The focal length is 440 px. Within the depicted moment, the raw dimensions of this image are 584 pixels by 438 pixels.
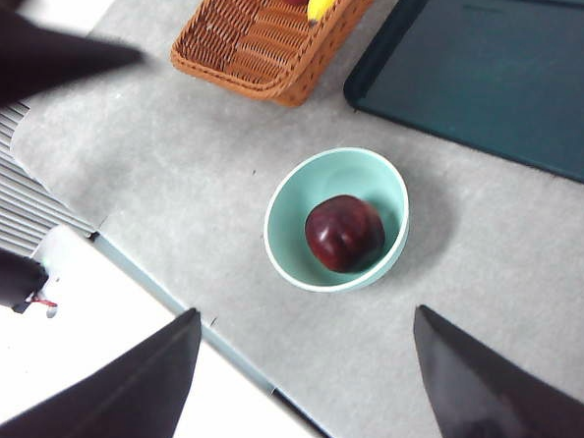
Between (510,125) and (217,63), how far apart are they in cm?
34.4

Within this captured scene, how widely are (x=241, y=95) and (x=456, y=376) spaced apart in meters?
0.480

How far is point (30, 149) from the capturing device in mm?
695

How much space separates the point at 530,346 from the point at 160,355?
0.280m

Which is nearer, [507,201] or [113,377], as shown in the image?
[113,377]

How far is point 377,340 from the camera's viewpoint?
1.131 ft

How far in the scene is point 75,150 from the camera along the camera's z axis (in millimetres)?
639

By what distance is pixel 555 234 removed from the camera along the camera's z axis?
1.034 feet

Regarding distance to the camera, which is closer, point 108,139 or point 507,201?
point 507,201

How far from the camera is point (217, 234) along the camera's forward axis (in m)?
0.460

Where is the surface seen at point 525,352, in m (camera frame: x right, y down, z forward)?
(0.157, 0.090, 0.296)

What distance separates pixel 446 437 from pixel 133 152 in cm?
55.0

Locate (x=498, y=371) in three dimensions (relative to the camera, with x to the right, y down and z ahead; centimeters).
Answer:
(3.9, 2.9, 8.4)

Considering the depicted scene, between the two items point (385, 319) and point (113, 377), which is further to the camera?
point (385, 319)

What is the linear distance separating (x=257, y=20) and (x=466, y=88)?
28.6 centimetres

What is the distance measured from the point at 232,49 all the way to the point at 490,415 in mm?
535

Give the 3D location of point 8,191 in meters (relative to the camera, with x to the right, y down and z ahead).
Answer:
(-0.894, -0.086, 1.432)

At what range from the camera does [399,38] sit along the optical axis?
448mm

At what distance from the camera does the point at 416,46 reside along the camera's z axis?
1.425 ft

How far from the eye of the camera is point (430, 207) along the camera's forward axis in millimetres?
367

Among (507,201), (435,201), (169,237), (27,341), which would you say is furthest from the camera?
(27,341)

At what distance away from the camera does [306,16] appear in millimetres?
514

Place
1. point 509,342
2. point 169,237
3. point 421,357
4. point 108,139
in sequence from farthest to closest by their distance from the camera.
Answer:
point 108,139, point 169,237, point 509,342, point 421,357
